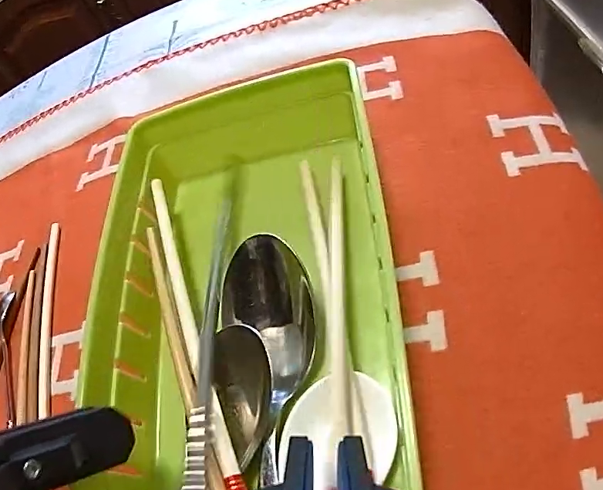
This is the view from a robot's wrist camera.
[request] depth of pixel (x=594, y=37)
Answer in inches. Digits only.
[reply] 21.7
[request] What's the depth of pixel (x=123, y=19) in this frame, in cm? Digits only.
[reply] 77.0
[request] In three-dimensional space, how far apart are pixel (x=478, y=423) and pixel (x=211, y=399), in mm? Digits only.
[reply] 99
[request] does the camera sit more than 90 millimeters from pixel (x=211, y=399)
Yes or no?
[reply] Yes
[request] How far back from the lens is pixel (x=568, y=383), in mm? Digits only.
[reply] 149
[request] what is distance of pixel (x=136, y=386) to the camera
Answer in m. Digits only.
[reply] 0.180
